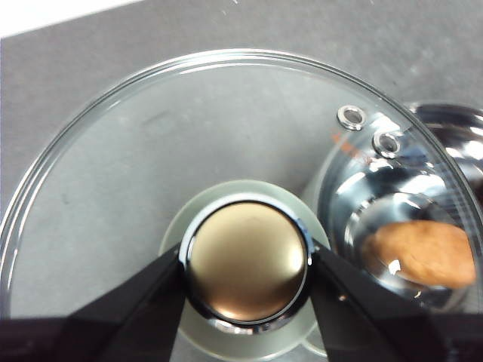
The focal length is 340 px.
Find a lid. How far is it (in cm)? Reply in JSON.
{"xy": [200, 121], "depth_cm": 47.1}
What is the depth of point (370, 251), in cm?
33.9
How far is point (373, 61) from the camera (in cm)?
50.7
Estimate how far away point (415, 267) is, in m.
0.31
